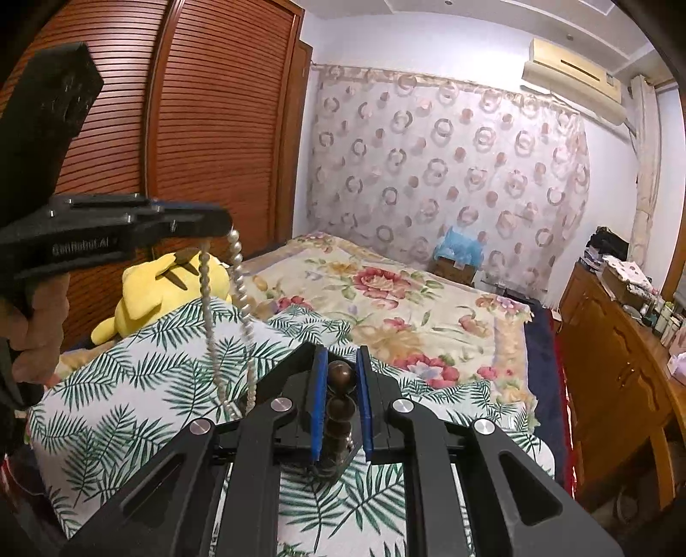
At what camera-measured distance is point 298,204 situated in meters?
2.359

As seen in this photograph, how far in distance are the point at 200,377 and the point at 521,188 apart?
2086 mm

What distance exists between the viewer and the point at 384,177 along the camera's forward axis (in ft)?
6.368

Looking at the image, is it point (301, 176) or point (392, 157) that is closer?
point (392, 157)

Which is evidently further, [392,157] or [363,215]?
[363,215]

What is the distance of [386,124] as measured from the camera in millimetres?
1748

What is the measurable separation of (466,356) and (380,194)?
1554 millimetres

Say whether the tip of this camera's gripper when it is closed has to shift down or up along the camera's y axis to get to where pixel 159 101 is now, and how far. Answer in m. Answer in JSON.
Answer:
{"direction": "up", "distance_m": 0.661}

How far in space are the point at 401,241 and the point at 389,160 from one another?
0.661 metres

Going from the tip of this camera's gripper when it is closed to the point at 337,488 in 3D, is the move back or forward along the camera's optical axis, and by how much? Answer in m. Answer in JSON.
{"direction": "forward", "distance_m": 0.088}

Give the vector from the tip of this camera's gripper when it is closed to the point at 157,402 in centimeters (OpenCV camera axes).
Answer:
(-24.7, 11.5, 13.4)

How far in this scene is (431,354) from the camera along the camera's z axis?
82.1 cm

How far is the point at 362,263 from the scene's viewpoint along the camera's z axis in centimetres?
136.9

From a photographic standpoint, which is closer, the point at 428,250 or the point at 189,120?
the point at 189,120

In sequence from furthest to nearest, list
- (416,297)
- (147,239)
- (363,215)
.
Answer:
(363,215) > (416,297) > (147,239)

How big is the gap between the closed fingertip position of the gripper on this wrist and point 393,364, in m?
0.680

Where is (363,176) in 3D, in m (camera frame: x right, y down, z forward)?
(0.172, -0.917, 2.009)

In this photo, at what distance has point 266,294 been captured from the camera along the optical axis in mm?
970

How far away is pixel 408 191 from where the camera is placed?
1.913 metres

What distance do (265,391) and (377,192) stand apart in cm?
200.4

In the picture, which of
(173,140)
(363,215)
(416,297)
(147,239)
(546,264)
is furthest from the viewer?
(363,215)

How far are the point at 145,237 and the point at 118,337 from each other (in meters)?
0.739

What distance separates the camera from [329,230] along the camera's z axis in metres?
2.350

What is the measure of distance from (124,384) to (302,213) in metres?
2.297

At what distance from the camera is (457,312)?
1077mm

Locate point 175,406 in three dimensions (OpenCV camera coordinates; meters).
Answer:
(-0.216, 0.153, 0.267)

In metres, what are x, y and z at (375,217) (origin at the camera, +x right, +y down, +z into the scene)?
(0.277, -0.587, 2.116)
